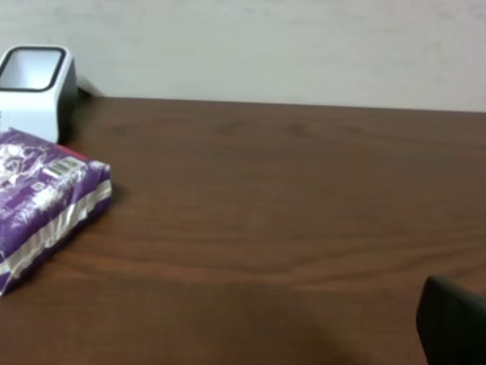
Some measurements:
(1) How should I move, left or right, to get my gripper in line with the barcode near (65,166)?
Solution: left
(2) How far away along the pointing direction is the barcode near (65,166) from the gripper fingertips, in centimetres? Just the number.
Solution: 24.1
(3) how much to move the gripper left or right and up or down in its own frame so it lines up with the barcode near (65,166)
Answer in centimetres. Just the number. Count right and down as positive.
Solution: -10.8, 7.2
